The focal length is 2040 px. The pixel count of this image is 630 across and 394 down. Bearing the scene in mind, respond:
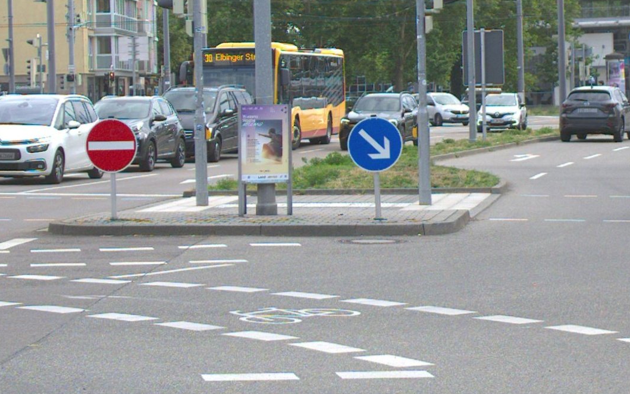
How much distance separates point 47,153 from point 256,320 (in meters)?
23.3

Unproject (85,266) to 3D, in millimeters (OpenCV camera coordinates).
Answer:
(-2021, 606, 18014)

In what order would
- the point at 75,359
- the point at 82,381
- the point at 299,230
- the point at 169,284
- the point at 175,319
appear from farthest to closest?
the point at 299,230
the point at 169,284
the point at 175,319
the point at 75,359
the point at 82,381

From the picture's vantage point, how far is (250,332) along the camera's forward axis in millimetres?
13030

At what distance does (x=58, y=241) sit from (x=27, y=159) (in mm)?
15575

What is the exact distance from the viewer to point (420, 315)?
46.0 ft

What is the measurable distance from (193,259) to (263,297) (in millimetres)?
3859

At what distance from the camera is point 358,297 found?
49.8 feet

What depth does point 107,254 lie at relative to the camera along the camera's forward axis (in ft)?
64.2

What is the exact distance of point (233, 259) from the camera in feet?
61.6

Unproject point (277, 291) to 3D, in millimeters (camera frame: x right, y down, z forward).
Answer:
(-284, 711, 15543)

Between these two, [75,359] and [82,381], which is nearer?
[82,381]

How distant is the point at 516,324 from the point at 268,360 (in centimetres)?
247

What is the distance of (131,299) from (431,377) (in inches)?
182

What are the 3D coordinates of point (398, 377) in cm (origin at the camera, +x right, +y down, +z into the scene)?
(45, 96, 1096)

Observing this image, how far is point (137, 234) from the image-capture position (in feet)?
71.7

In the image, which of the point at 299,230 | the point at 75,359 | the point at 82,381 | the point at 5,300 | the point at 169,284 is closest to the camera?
the point at 82,381

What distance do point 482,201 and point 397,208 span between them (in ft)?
7.20

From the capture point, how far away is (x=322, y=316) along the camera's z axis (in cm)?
1388

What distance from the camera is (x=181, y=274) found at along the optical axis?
17278 millimetres

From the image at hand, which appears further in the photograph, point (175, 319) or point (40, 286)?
point (40, 286)

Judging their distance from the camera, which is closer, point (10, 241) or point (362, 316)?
point (362, 316)

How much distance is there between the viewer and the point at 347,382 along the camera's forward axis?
1086cm
